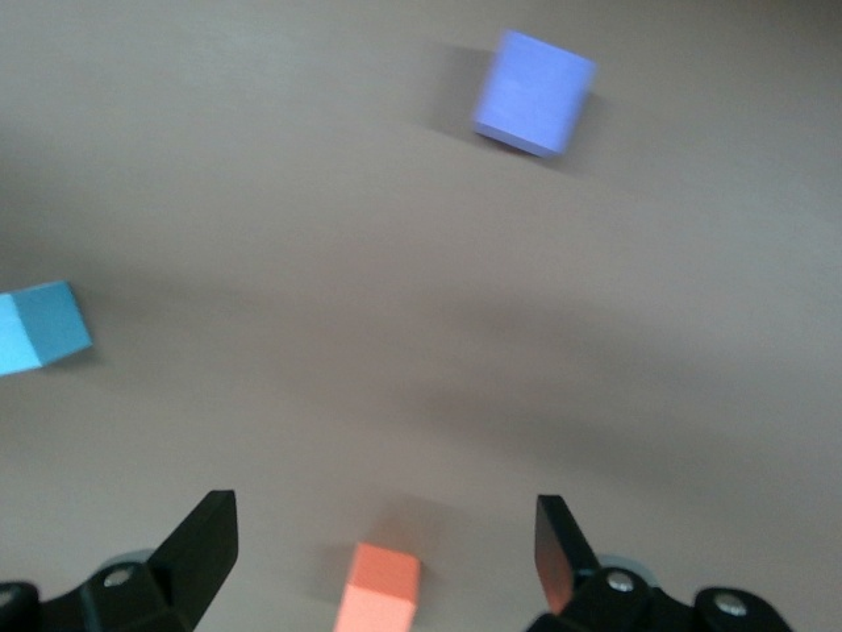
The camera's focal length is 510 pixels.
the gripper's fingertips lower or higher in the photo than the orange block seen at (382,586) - higher
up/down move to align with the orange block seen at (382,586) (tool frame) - 8 inches down
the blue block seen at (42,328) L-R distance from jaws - 12 inches to the left
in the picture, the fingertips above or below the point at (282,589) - above
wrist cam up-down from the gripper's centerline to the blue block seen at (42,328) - 1 inch up
